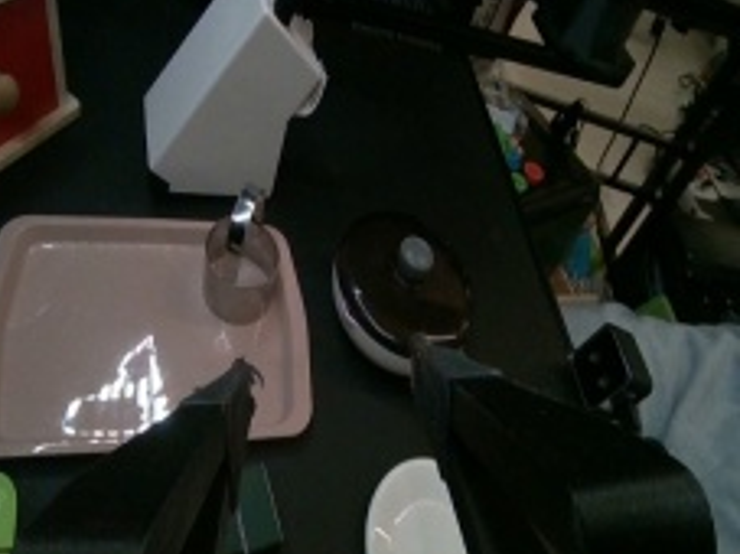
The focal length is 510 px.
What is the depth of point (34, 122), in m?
0.471
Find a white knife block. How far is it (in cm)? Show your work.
Position in the image: (216, 115)
Opposite edges: (181, 50), (285, 124)
Size in the image = √((285 − 181)² + (124 − 50)²) = 128 px
True size ≈ 11.2 cm
Distance = focal length × true size ÷ size in the image = 510 × 11.2 ÷ 128 = 44.6 cm
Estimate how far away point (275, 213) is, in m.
0.503
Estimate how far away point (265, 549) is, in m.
0.304
